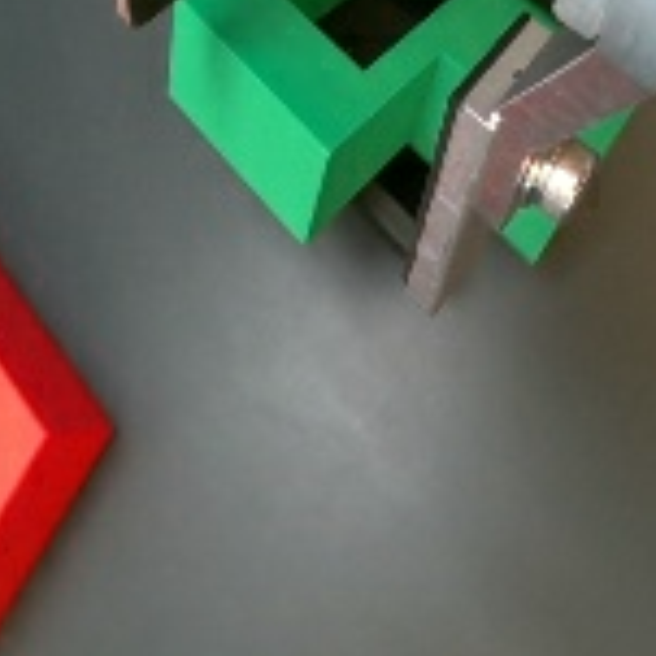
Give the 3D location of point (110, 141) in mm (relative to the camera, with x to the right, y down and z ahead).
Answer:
(-99, -64, 297)

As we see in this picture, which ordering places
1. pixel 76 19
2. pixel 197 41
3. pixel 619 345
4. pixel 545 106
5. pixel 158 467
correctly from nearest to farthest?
pixel 545 106 → pixel 197 41 → pixel 619 345 → pixel 158 467 → pixel 76 19

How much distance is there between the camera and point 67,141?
0.302 m

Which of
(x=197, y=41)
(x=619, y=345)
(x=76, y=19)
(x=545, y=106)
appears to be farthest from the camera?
(x=76, y=19)

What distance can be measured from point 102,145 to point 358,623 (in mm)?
187

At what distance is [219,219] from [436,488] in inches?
4.64

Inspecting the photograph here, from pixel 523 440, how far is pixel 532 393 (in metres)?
0.013

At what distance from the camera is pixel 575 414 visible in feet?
0.833

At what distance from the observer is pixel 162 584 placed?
0.281 meters

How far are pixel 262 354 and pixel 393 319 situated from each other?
5.3cm

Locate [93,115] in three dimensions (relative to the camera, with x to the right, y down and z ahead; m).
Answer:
(-0.108, -0.074, 0.300)

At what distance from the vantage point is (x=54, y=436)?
0.241 m

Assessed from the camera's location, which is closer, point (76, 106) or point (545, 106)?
point (545, 106)

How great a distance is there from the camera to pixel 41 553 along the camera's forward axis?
0.292m

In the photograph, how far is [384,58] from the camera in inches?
7.96

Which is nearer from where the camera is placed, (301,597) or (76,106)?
(301,597)

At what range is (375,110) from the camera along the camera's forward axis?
191mm

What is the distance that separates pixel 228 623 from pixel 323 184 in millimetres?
150

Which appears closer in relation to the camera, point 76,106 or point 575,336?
point 575,336

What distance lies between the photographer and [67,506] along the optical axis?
285 millimetres

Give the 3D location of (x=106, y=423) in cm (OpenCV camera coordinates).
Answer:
(-9.4, 3.1, 28.2)

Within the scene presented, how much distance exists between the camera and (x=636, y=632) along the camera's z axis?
0.247m

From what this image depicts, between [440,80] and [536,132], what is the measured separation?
111mm
